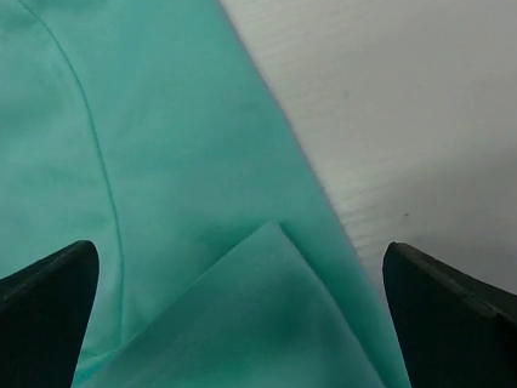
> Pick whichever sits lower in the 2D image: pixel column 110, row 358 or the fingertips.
pixel column 110, row 358
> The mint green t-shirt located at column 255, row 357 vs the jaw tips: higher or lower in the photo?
lower
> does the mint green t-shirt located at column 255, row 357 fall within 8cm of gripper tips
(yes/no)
yes
